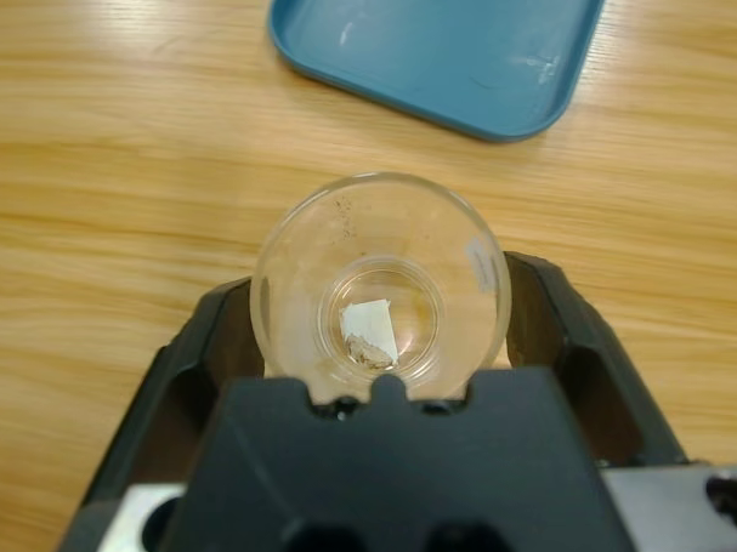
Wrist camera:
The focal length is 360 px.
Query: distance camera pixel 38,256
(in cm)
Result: 20.0 centimeters.
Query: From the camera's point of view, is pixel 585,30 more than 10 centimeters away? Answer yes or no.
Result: Yes.
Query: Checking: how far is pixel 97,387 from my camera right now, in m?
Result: 0.182 meters.
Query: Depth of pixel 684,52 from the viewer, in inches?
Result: 8.2 inches.
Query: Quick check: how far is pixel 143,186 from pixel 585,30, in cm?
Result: 26.1 centimeters.
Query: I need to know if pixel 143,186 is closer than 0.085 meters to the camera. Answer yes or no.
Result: No.
